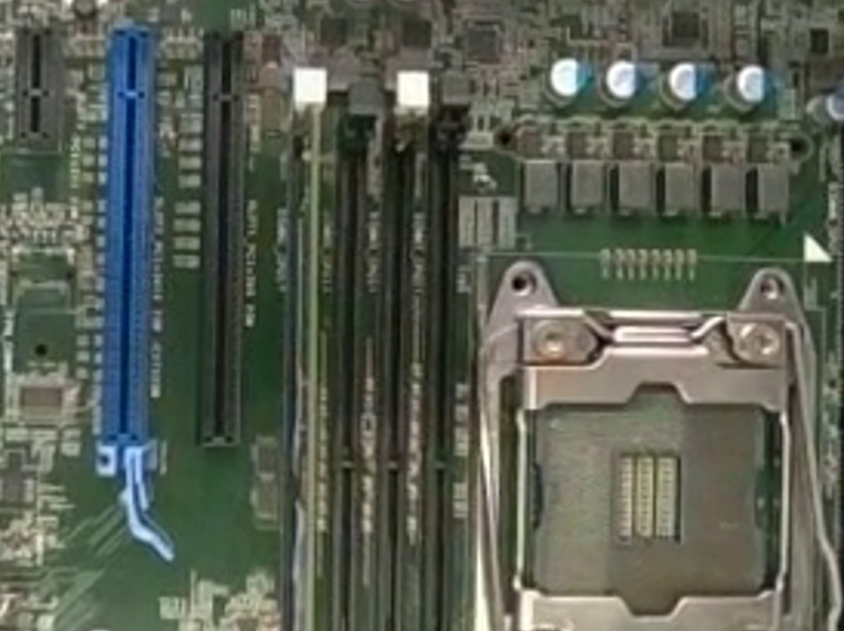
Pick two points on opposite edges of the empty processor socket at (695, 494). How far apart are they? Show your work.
Physical size ≈ 7.8 cm
Edge pixels: (475, 494), (817, 494)
Apparent size = 817 − 475 = 342 px
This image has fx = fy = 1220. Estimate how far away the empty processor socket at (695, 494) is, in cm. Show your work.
Depth = focal length × physical size / apparent size = 1220 × 7.8 / 342 = 27.8 cm
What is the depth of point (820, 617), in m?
0.27
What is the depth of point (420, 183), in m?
0.27
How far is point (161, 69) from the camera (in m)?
0.27
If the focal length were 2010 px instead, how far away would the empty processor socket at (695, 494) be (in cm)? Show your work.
Depth = focal length × physical size / apparent size = 2010 × 7.8 / 342 = 45.8 cm
